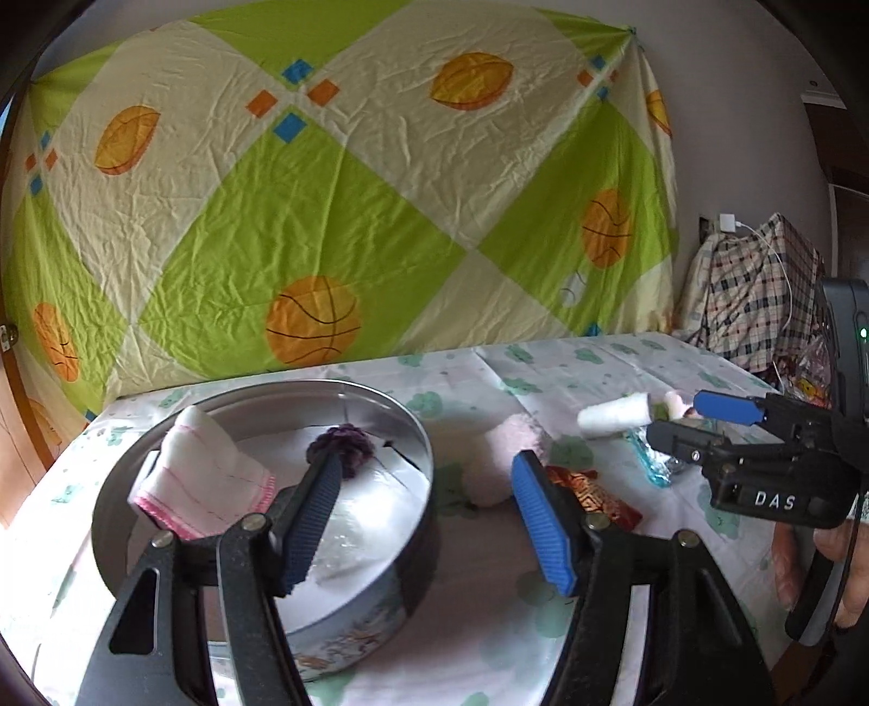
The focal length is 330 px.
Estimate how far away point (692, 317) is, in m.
0.601
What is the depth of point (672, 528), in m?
0.183
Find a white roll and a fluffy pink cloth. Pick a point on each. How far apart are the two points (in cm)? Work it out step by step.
White roll: pixel (619, 415), depth: about 27.0 cm
Fluffy pink cloth: pixel (487, 484), depth: about 22.2 cm
Difference across the image: about 14.4 cm
Depth difference = 27.0 - 22.2 = 4.8 cm
Distance = sqrt(difference across the image^2 + depth difference^2) = sqrt(14.4^2 + 4.8^2) = 15.2 cm
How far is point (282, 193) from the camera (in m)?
0.375
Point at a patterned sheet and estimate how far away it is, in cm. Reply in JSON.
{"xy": [484, 638], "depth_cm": 14.0}
